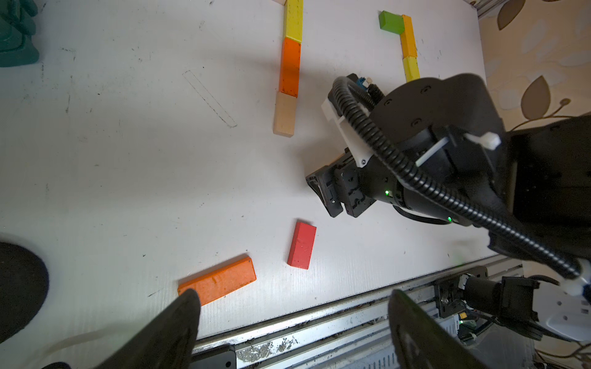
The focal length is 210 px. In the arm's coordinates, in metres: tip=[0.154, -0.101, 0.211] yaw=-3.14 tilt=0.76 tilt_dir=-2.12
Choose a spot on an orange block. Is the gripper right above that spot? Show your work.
Orange block: at (217, 280)
Going straight down, the gripper lands at: (226, 247)
Error right in the image ≈ -0.011 m
Error up in the image ≈ -0.035 m
Image right, in the arm's axes = (cos(yaw), sin(yaw)) = (cos(-3.14), sin(-3.14)) = (-1.000, -0.002)
Image up, in the arm's axes = (-sin(yaw), cos(yaw)) = (0.002, -1.000)
Move = error right × image right + error up × image up = -0.011 × (-1.000, -0.002) + (-0.035) × (0.002, -1.000) = (0.011, 0.035) m
New position = tip + move = (0.154, -0.101) + (0.011, 0.035) = (0.165, -0.066) m
Length of the move = √(0.011² + 0.035²) = 0.037 m
Lined up (within 0.02 m)? 0.037 ≥ 0.02, so no
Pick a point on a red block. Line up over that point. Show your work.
Red block: at (302, 245)
Going straight down, the gripper lands at: (226, 247)
Error right in the image ≈ 0.104 m
Error up in the image ≈ -0.001 m
Image right, in the arm's axes = (cos(yaw), sin(yaw)) = (cos(-3.14), sin(-3.14)) = (-1.000, -0.002)
Image up, in the arm's axes = (-sin(yaw), cos(yaw)) = (0.002, -1.000)
Move = error right × image right + error up × image up = 0.104 × (-1.000, -0.002) + (-0.001) × (0.002, -1.000) = (-0.104, 0.001) m
New position = tip + move = (0.154, -0.101) + (-0.104, 0.001) = (0.050, -0.100) m
Length of the move = √((-0.104)² + 0.001²) = 0.104 m
Lined up before the move (within 0.02 m)? 0.104 ≥ 0.02, so no
